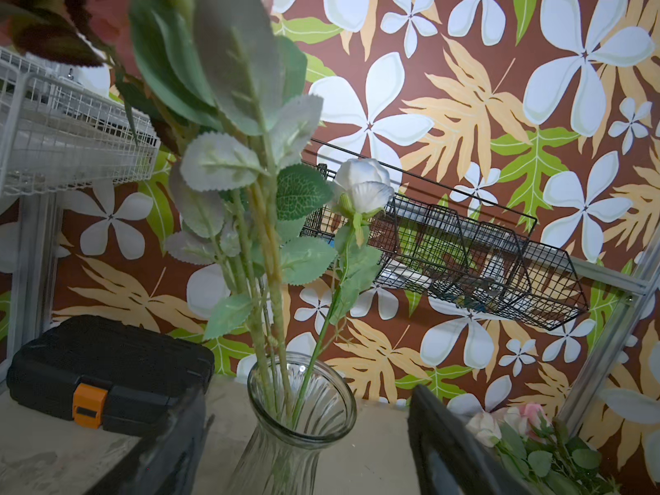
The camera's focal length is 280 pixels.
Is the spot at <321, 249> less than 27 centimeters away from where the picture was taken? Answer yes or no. Yes.
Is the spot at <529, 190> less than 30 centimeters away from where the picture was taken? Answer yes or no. No.
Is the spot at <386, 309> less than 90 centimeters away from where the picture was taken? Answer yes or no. Yes.
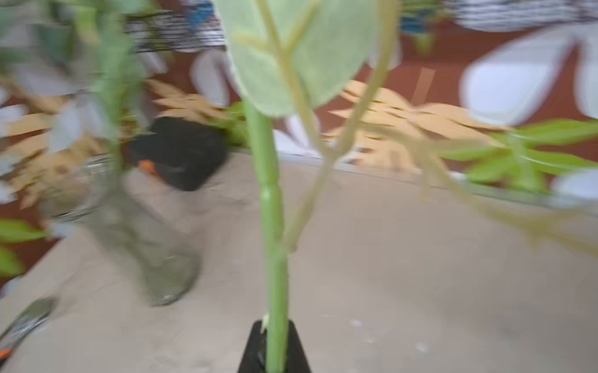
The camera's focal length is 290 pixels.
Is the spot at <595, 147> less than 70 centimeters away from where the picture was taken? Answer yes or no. Yes.
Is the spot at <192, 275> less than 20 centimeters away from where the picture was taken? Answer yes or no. No.
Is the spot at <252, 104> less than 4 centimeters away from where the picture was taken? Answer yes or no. No.
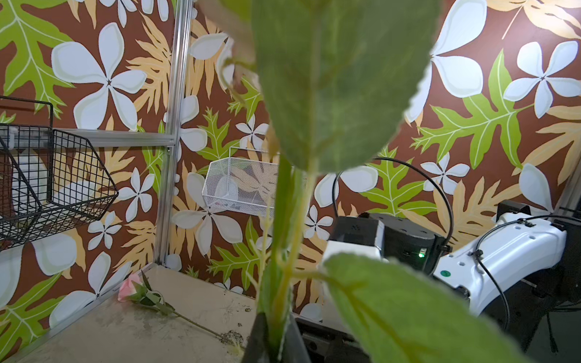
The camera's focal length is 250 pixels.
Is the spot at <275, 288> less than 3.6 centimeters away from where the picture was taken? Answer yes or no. No.
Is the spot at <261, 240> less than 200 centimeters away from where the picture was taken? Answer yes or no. Yes.
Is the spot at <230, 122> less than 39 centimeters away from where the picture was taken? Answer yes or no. No.
